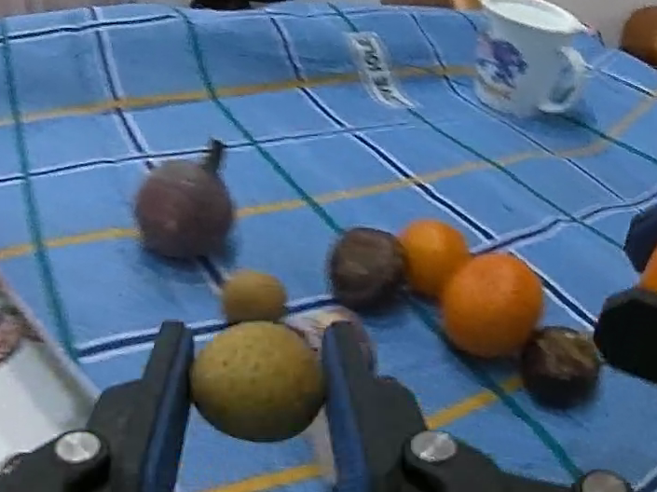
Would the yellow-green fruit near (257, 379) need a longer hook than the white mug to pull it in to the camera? No
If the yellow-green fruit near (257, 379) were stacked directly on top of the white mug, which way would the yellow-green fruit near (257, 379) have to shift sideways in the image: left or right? Right
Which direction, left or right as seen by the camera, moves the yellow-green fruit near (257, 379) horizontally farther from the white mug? Left
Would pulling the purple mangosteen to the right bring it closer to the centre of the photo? Yes
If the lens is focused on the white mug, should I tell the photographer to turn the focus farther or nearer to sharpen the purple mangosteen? Nearer
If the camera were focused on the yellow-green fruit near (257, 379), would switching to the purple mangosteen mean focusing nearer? No
